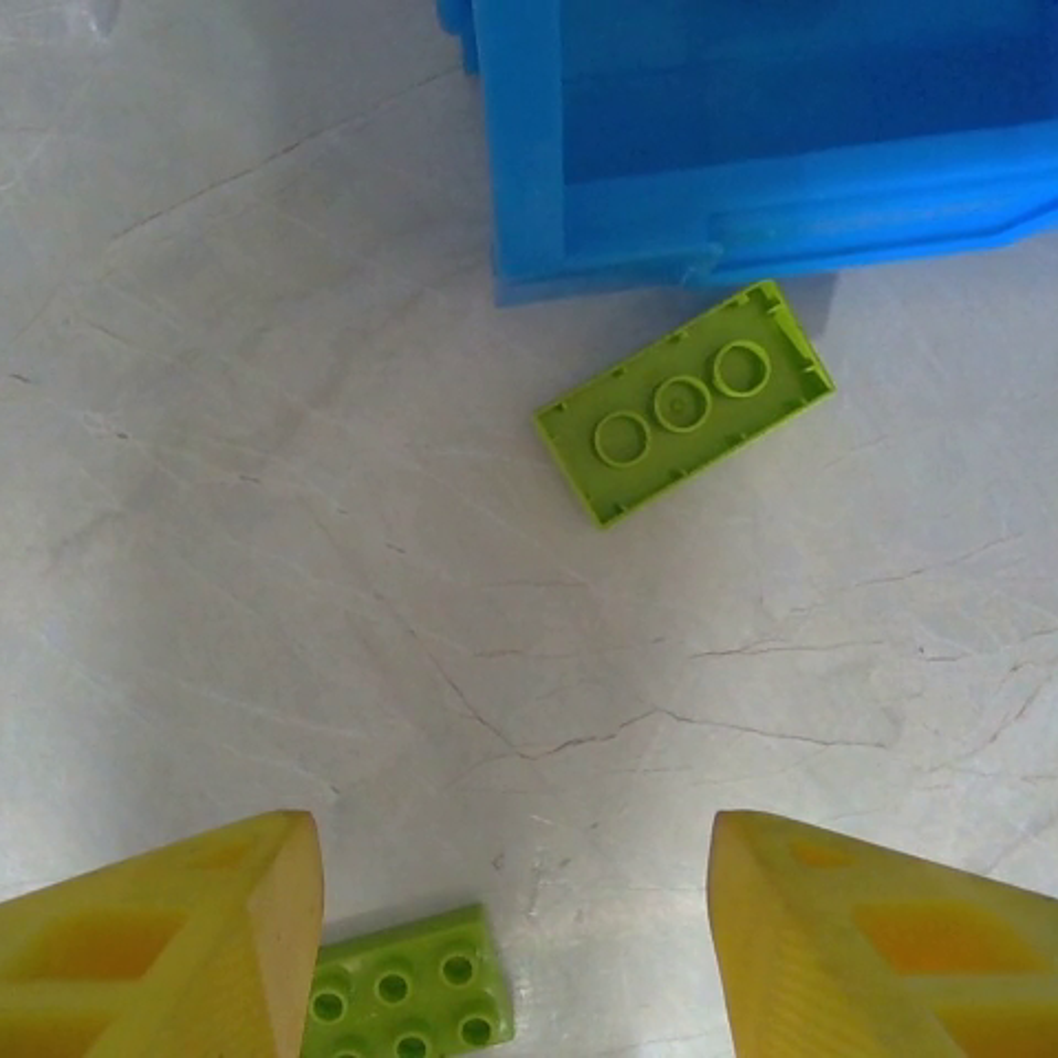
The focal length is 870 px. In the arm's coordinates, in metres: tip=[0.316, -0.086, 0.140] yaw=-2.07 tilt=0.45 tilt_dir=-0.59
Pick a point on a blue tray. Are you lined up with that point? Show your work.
Blue tray: at (684, 142)
Going straight down, the gripper lands at: (489, 669)
Offset right in the picture ≈ 0.047 m
Offset up in the picture ≈ 0.127 m
Picture right, in the arm's axes = (cos(yaw), sin(yaw)) = (cos(-2.07), sin(-2.07)) = (-0.479, -0.878)
Picture up, in the arm's axes = (-sin(yaw), cos(yaw)) = (0.878, -0.479)
Move = offset right × picture right + offset up × picture up = 0.047 × (-0.479, -0.878) + 0.127 × (0.878, -0.479) = (0.089, -0.102) m
Target = tip + move = (0.316, -0.086) + (0.089, -0.102) = (0.405, -0.188) m
Distance to move = √(0.089² + (-0.102)²) = 0.135 m
Lined up (within 0.02 m)? 0.135 ≥ 0.02, so no
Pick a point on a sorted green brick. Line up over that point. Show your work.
Sorted green brick: at (728, 375)
Going straight down, the gripper lands at: (489, 669)
Offset right in the picture ≈ 0.056 m
Offset up in the picture ≈ 0.070 m
Picture right, in the arm's axes = (cos(yaw), sin(yaw)) = (cos(-2.07), sin(-2.07)) = (-0.479, -0.878)
Picture up, in the arm's axes = (-sin(yaw), cos(yaw)) = (0.878, -0.479)
Move = offset right × picture right + offset up × picture up = 0.056 × (-0.479, -0.878) + 0.070 × (0.878, -0.479) = (0.035, -0.083) m
Target = tip + move = (0.316, -0.086) + (0.035, -0.083) = (0.351, -0.169) m
Distance to move = √(0.035² + (-0.083)²) = 0.090 m
Lined up before moving (within 0.02 m)? 0.090 ≥ 0.02, so no
